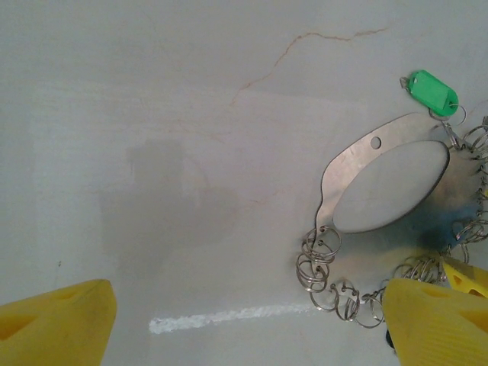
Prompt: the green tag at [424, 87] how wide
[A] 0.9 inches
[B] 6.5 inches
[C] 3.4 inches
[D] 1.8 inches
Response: A

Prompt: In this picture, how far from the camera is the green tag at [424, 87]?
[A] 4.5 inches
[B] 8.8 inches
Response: B

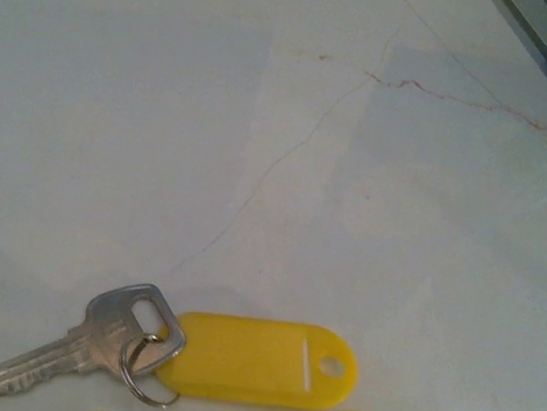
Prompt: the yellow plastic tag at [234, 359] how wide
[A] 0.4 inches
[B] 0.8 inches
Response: B

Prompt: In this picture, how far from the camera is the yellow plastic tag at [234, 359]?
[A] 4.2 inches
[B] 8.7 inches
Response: A

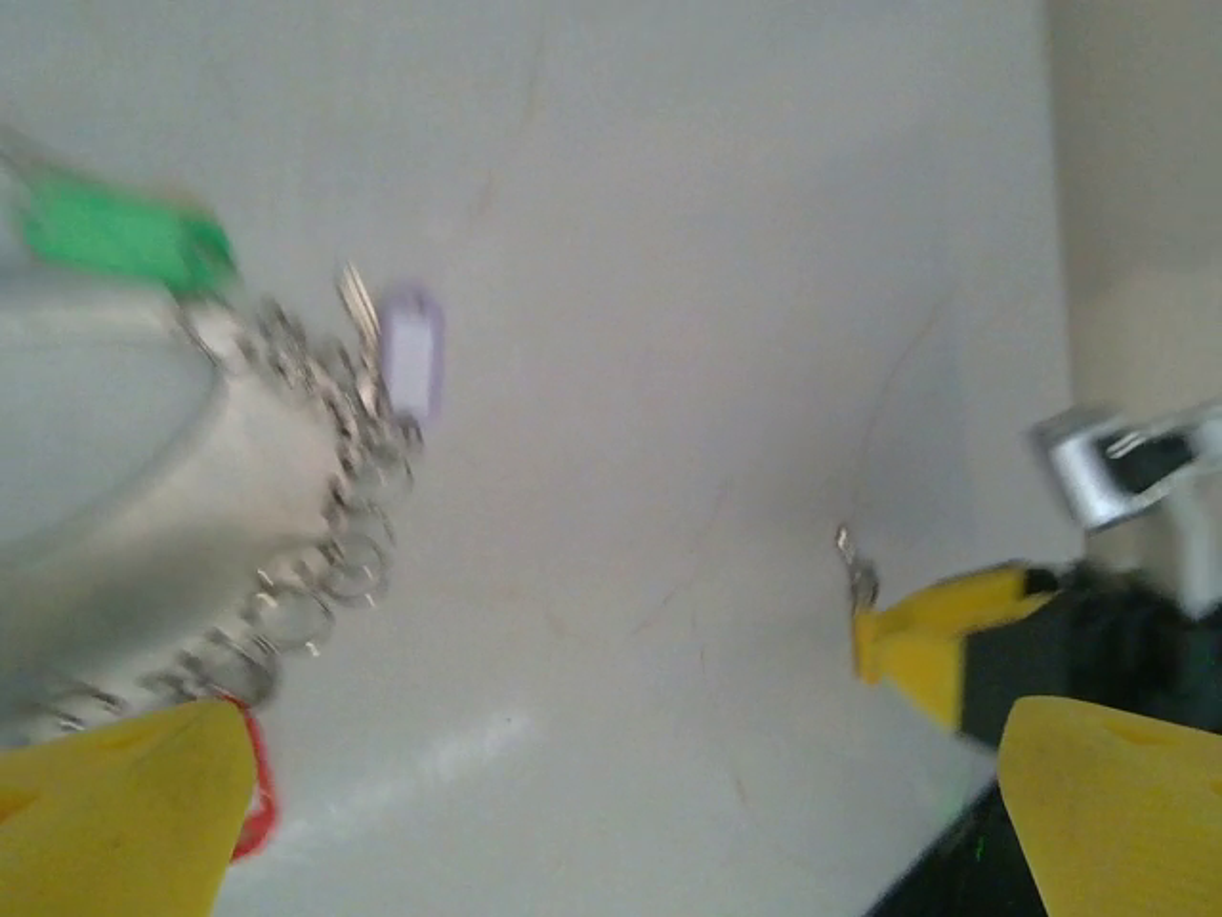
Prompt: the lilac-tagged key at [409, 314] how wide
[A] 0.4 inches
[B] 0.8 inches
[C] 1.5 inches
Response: B

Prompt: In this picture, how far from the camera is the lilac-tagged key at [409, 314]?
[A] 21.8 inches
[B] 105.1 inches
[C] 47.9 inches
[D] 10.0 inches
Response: D

